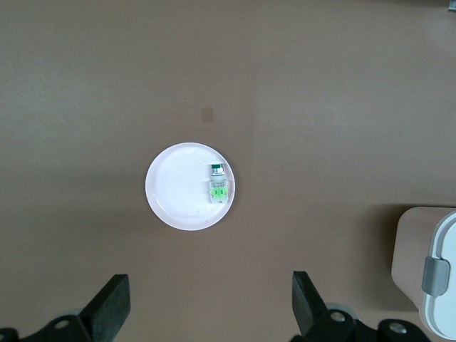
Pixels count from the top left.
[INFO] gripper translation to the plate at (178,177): left: 10 cm, up: 2 cm, forward: 42 cm
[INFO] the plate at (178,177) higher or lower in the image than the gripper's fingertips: higher
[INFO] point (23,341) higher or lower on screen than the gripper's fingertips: lower
